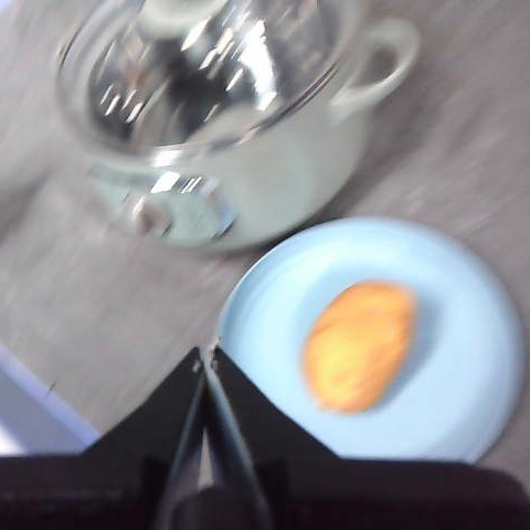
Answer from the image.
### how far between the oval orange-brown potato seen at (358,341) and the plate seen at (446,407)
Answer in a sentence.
The segment joining the oval orange-brown potato seen at (358,341) and the plate seen at (446,407) has a length of 8.0 centimeters.

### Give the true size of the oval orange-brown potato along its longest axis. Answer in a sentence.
The longest measurement of the oval orange-brown potato is around 9.0 centimeters.

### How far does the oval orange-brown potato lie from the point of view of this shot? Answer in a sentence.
Seen from the camera, the oval orange-brown potato lies at a depth of 31.0 centimeters.

